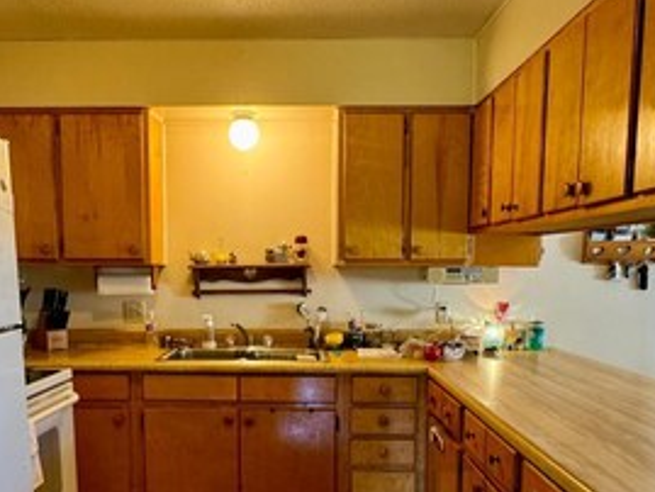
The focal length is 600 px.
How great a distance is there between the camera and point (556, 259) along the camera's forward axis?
3.45 metres

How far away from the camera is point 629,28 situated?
6.19 ft

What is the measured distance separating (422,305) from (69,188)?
2.03 m

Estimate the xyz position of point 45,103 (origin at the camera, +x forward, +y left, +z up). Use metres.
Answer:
(3.31, 1.54, 0.73)

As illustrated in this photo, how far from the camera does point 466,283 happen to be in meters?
3.47

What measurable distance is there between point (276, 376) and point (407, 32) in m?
1.92

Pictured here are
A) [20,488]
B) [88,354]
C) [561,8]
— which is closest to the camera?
[20,488]

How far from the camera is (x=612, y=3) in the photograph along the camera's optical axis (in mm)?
2002

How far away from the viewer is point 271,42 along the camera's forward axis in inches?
134

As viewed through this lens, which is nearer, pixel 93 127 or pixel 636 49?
pixel 636 49

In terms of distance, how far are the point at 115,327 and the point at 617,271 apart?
290 cm

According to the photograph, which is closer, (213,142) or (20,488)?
(20,488)

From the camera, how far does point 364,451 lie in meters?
2.84

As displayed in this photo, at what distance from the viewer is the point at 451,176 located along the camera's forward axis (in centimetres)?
332

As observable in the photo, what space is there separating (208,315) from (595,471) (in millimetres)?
2490

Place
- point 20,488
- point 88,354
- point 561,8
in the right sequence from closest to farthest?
point 20,488 < point 561,8 < point 88,354

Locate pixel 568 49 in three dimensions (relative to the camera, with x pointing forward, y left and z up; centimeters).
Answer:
(229, -82, 64)

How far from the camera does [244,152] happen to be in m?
3.56

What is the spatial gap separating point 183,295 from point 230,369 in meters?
0.80

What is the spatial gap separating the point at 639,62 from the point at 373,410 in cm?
176

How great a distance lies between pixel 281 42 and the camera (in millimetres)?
3420

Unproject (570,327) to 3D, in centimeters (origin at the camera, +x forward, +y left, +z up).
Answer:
(347, -136, -50)
